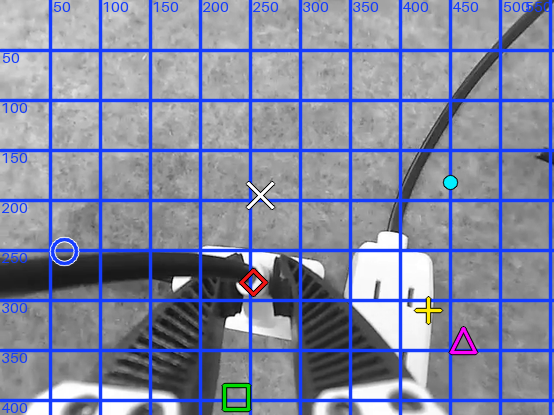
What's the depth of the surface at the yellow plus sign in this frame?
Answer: 12.5 cm
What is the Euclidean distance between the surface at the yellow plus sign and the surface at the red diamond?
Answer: 5.6 cm
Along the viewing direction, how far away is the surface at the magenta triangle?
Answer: 14.2 cm
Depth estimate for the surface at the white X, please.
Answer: 15.3 cm
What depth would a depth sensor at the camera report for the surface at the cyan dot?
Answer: 15.1 cm
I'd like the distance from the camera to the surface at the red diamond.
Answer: 11.8 cm
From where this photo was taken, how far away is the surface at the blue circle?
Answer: 15.3 cm
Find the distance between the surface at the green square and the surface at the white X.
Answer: 7.4 cm
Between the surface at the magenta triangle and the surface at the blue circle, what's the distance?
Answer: 15.4 cm
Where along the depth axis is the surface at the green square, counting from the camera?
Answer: 14.1 cm
